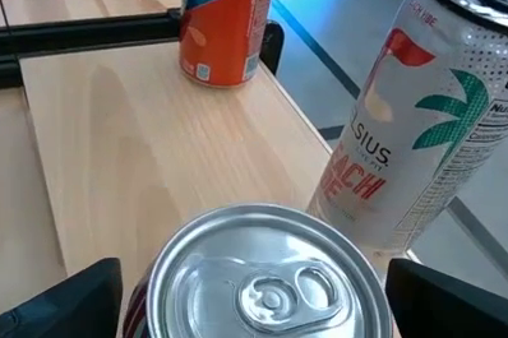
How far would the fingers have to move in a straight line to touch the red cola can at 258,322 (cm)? 2.2
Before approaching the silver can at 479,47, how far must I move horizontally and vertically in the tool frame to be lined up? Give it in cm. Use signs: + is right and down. [+6.6, -5.8]
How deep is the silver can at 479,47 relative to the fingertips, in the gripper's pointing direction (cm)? 3.8
